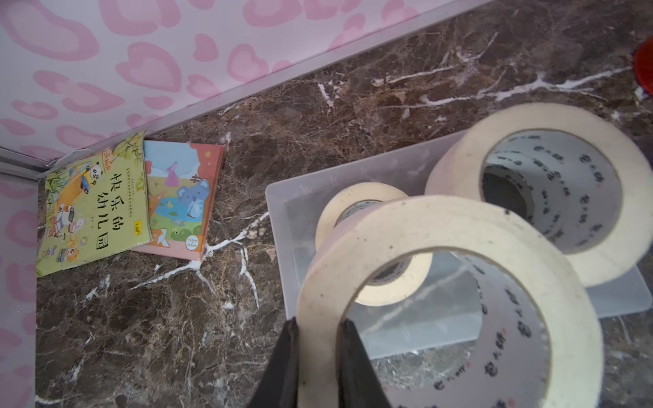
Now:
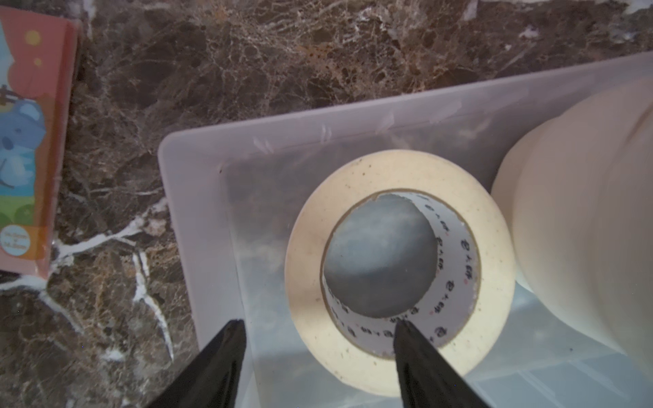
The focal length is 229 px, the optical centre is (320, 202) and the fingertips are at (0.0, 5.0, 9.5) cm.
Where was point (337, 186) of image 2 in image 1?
[337, 202]
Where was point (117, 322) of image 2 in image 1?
[231, 286]
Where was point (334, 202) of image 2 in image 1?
[336, 209]
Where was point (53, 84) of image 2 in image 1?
[213, 171]
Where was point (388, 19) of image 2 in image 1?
[363, 123]
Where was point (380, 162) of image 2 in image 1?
[357, 188]
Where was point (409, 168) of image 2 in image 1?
[370, 190]
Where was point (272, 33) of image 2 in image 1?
[307, 137]
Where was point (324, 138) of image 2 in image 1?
[333, 182]
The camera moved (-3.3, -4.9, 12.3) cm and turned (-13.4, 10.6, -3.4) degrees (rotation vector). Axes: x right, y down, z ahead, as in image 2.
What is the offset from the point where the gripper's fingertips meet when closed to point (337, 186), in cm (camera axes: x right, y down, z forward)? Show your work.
Match in image 1: (337, 202)
Lens distortion: small
Corrected for the turn = (337, 202) rotated by (13.4, -10.6, 3.4) degrees = (296, 147)
Parallax in x = 296 − 337 = -41 px
Pixels from centre = 296 − 320 = -24 px
Depth = (focal length × move right − pixels from centre × move ahead) / parallax = (229 × (-3.3) − (-24) × 12.3) / (-41) = (-755.7 − (-295.2)) / (-41) = -460.5 / (-41) = 11.2 cm
Right of the camera = (x − centre x) × depth / focal length = (337 − 320) × 11.2 / 229 = 0.8 cm
Down from the camera = (y − centre y) × depth / focal length = (186 − 202) × 11.2 / 229 = -0.8 cm
Offset = (right, down, depth) − fingertips = (0.8, -0.8, 11.2) − (0.0, 5.0, 9.5) = (0.8, -5.8, 1.7) cm
Between the fingers? no
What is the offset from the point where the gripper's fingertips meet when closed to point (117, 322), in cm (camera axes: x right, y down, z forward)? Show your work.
Match in image 1: (231, 286)
Lens distortion: small
Corrected for the turn = (231, 286) rotated by (13.4, -10.6, 3.4) degrees = (181, 227)
Parallax in y = 227 − 322 = -95 px
Pixels from centre = 227 − 202 = 25 px
Depth = (focal length × move down − pixels from centre × move ahead) / parallax = (229 × (-4.9) − 25 × 12.3) / (-95) = (-1122.1 − 307.5) / (-95) = -1429.6 / (-95) = 15.0 cm
Right of the camera ≈ -13.3 cm
Down from the camera ≈ 7.4 cm
Offset = (right, down, depth) − fingertips = (-13.3, 7.4, 15.0) − (0.0, 5.0, 9.5) = (-13.3, 2.4, 5.5) cm
Between the fingers? no
